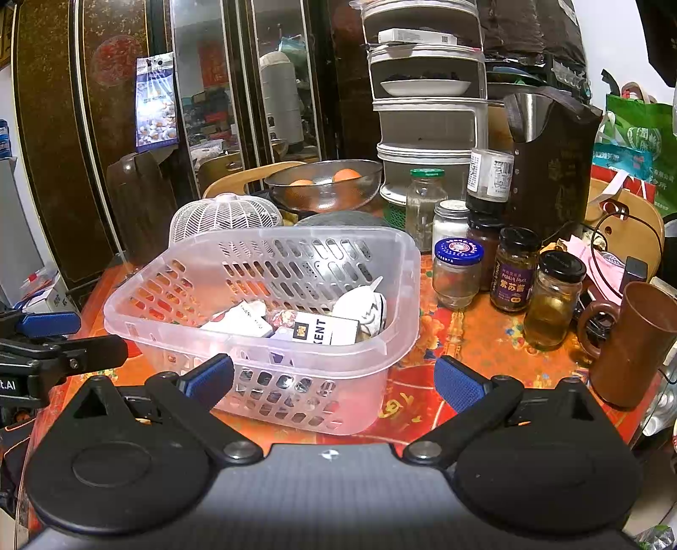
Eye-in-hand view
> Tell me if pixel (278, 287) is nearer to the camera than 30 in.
Yes
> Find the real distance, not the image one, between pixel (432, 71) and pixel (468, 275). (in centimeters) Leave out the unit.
36.8
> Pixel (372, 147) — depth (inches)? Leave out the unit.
51.3
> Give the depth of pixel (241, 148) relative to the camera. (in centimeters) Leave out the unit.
111.4
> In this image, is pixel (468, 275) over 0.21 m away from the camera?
Yes
